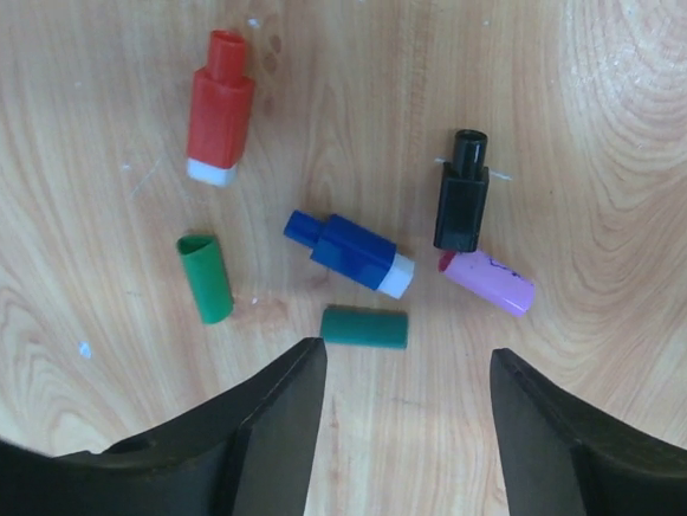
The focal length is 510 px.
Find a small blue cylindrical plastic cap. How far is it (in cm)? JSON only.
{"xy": [303, 230], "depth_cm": 15.4}
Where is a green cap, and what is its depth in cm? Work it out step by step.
Pixel: (198, 247)
Opposite edges: (193, 234), (223, 319)
Size in the image = √((223 - 193)² + (319 - 234)²) = 90 px
Real size ≈ 3.1 cm
Depth = focal length × real size / size in the image = 510 × 3.1 / 90 = 17.6 cm
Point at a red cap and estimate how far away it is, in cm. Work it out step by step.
Pixel: (222, 88)
Opposite edges: (210, 164), (232, 34)
Size in the image = √((232 - 210)² + (164 - 34)²) = 132 px
Real size ≈ 3.4 cm
Depth = focal length × real size / size in the image = 510 × 3.4 / 132 = 13.1 cm
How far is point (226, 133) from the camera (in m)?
0.136
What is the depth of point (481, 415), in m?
0.208
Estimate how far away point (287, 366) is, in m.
0.119
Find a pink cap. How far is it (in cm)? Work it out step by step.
Pixel: (470, 269)
Opposite edges: (445, 253), (531, 302)
Size in the image = √((531 - 445)² + (302 - 253)²) = 99 px
Real size ≈ 3.1 cm
Depth = focal length × real size / size in the image = 510 × 3.1 / 99 = 16.0 cm
